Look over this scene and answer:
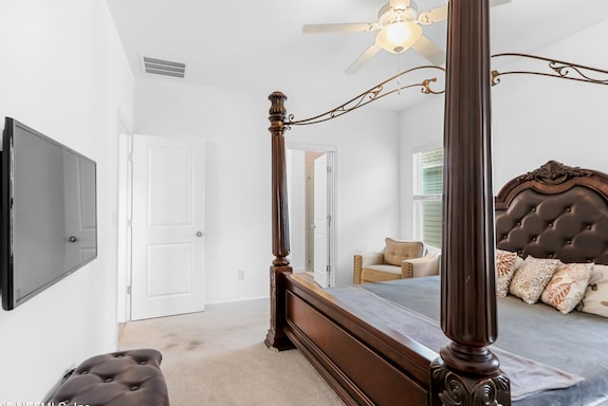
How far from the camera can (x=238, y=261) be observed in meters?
4.15

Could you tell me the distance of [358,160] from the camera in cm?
482

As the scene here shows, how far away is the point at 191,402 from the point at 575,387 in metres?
1.98

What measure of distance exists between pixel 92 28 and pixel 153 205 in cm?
198

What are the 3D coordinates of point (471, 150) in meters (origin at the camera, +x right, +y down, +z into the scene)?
(0.48, -0.15, 0.93)

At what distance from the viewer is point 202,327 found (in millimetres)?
3333

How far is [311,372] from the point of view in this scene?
2.36 m

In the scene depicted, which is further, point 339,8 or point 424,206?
point 424,206

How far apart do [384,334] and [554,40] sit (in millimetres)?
3075

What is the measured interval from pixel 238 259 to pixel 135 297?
1180mm

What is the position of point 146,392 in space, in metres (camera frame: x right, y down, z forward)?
(-0.62, 0.75, 1.32)

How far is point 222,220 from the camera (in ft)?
13.4

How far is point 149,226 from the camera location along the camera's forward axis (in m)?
3.63

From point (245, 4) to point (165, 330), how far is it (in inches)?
117

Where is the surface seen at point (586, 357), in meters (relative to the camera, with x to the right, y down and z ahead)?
(1.19, 0.65, 1.35)

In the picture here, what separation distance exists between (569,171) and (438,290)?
143 centimetres

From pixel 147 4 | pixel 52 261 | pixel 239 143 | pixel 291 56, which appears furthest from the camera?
pixel 239 143

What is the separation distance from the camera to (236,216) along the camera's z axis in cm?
414

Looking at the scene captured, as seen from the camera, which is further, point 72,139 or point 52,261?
point 72,139

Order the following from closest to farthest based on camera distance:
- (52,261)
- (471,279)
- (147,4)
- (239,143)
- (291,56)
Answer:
(471,279)
(52,261)
(147,4)
(291,56)
(239,143)

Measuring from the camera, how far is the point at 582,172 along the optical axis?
248cm

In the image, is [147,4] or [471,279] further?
[147,4]

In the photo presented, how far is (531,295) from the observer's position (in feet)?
7.19
